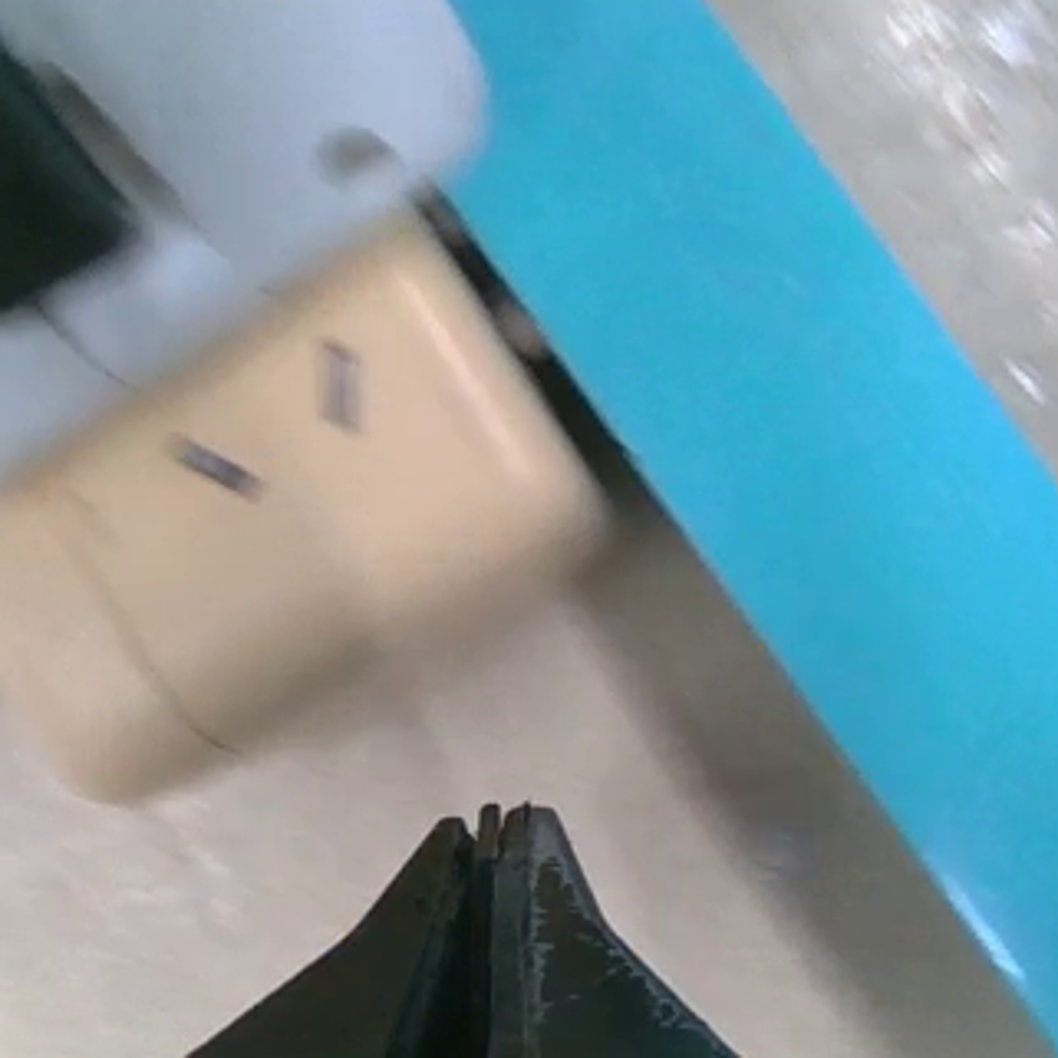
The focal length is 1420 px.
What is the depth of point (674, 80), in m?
0.13
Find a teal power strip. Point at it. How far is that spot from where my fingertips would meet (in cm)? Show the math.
Where the fingertips would meet: at (499, 835), depth ≈ 14.8 cm
Teal power strip: at (888, 532), depth ≈ 13.1 cm
Ahead = object depth - fingertip depth = 13.1 - 14.8 = -1.7 cm
Right of the fingertips ≈ 3.7 cm
Down from the fingertips ≈ -3.1 cm
Straight-line distance = √(ahead² + right² + down²) = √((-1.7)² + 3.7² + (-3.1)²) = 5.1 cm
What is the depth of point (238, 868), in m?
0.19
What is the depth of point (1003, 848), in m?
0.13
